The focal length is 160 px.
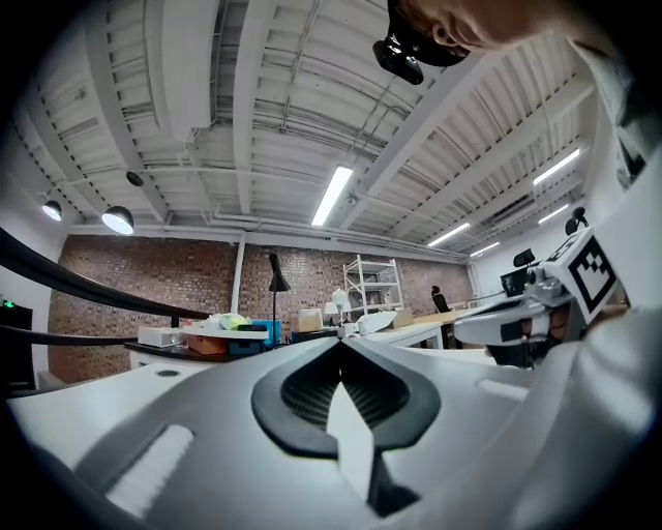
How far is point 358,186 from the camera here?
2.451 meters

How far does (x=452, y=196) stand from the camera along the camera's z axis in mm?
2414

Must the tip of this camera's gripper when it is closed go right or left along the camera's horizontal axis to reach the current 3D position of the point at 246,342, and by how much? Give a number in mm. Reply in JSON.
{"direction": "left", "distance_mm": 387}

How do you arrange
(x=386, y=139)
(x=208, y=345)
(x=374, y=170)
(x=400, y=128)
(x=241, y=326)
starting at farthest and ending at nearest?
(x=374, y=170), (x=386, y=139), (x=400, y=128), (x=241, y=326), (x=208, y=345)

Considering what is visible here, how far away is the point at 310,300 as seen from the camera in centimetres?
286.7

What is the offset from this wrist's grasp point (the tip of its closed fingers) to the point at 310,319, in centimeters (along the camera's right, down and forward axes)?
(-12.8, 23.9, 64.8)

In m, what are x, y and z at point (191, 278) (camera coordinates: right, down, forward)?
(-2.498, 0.306, 2.176)

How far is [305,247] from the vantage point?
3232mm

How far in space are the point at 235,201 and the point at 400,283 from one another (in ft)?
13.722

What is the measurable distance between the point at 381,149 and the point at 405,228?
2.066 metres

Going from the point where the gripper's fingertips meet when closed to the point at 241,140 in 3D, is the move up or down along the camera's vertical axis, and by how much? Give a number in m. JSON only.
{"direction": "up", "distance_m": 1.389}

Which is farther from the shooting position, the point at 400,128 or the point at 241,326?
the point at 400,128

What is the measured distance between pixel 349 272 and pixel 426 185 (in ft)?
7.684

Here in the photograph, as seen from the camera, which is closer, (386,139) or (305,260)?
(386,139)

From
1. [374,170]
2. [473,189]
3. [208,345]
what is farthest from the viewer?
[473,189]

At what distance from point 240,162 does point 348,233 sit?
2.309m

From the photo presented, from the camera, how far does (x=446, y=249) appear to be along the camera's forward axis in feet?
15.339

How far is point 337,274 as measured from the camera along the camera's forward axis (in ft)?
10.728

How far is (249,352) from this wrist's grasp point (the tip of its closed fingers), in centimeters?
66.7

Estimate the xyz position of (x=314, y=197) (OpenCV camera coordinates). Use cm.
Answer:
(-35.3, -115.8, 268.4)

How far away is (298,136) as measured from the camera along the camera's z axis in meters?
1.628

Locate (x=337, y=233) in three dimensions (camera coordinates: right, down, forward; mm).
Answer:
(65, -589, 3237)

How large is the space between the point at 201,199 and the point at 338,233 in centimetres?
259.1

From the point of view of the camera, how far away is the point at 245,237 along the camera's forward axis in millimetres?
2719

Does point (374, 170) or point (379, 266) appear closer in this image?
point (374, 170)

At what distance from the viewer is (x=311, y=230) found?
300.1cm

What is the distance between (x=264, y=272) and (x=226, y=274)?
0.692m
